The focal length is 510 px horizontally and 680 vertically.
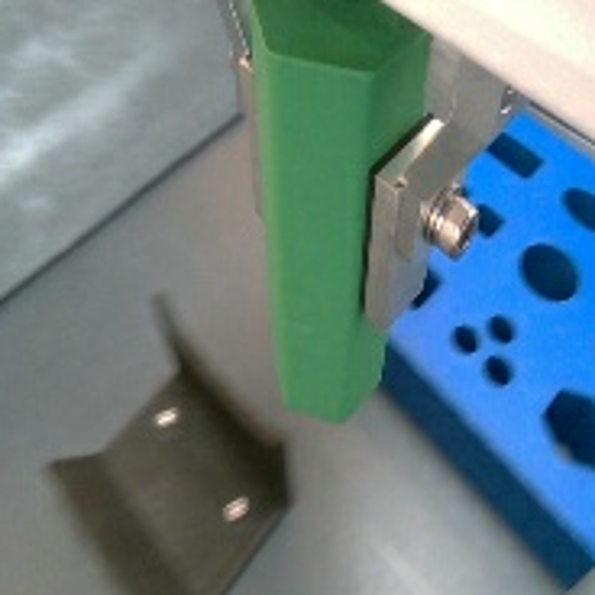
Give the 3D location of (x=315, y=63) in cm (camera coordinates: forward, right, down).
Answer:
(10.2, 0.4, -3.5)

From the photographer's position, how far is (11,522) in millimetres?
338

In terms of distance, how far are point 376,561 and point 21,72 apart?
415 millimetres

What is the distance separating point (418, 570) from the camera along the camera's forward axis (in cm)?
31.3

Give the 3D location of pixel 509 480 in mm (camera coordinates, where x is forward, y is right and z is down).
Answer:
(299, 129, 84)

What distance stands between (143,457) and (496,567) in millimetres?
242

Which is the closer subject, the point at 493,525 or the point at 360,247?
the point at 360,247

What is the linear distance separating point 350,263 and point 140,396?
0.968ft

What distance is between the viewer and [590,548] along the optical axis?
26.8cm

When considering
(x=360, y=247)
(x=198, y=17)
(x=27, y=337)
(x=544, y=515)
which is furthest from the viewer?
(x=198, y=17)

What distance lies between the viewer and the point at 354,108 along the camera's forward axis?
0.343 ft

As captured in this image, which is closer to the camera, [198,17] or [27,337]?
[27,337]

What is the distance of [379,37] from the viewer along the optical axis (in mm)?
105

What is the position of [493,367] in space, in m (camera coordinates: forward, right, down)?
(0.334, 0.132, 0.035)

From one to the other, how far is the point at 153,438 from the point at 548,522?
26.1 cm

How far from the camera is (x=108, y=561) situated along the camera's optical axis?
0.943 feet

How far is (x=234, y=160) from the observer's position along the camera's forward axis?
1.661 feet

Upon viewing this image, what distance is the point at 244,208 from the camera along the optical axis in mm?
474

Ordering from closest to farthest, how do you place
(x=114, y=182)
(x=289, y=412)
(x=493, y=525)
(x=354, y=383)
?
(x=354, y=383)
(x=493, y=525)
(x=289, y=412)
(x=114, y=182)

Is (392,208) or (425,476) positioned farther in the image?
(425,476)

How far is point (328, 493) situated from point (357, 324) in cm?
22.2

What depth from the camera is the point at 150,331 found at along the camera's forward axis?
0.410 meters

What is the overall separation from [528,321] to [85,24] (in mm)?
421
